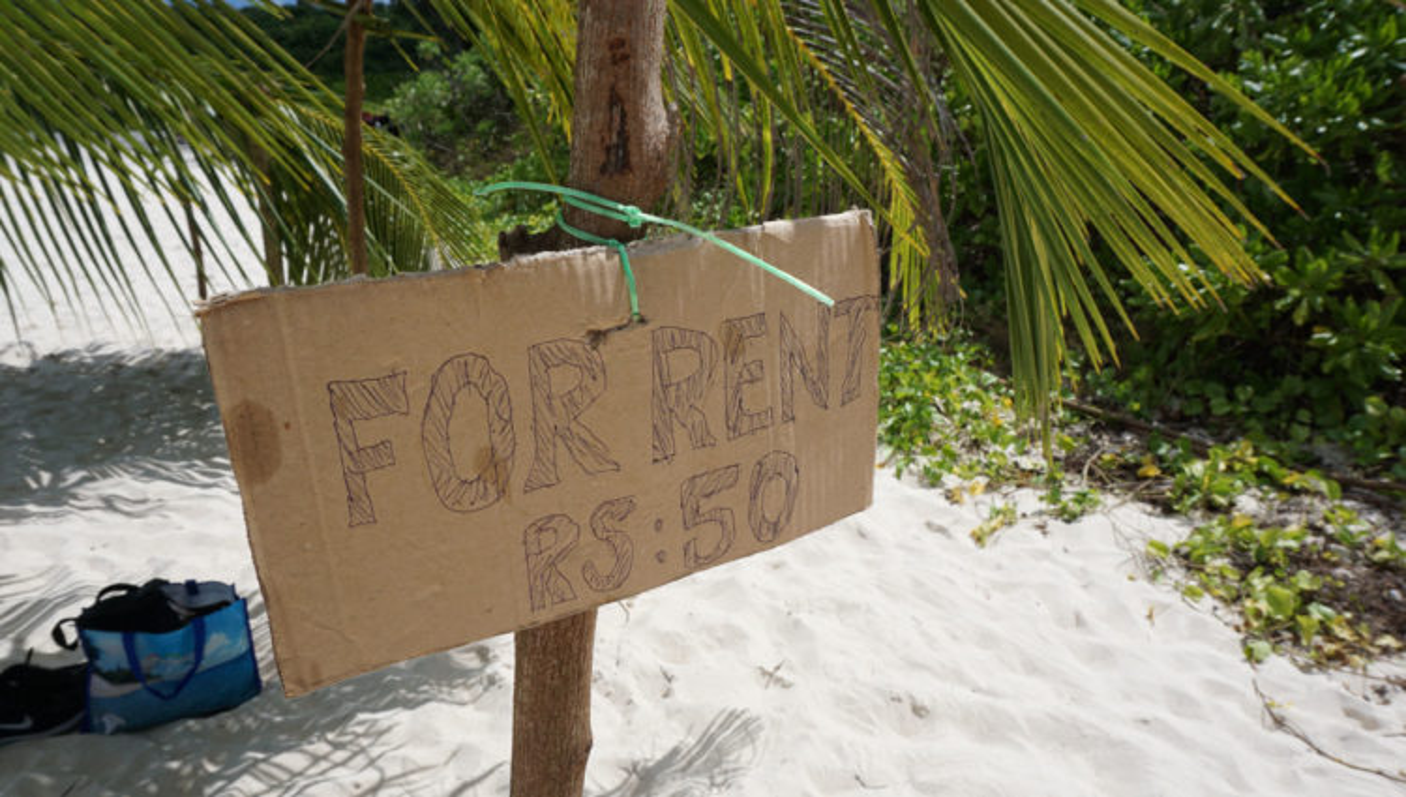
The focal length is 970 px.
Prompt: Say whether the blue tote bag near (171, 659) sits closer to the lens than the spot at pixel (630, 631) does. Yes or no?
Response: Yes.

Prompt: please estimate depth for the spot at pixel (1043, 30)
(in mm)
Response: 983 mm.

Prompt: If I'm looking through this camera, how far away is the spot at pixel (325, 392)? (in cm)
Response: 99.0 cm.

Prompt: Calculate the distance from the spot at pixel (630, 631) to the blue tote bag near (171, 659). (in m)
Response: 0.959 m.

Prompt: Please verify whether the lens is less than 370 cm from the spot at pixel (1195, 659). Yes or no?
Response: Yes.

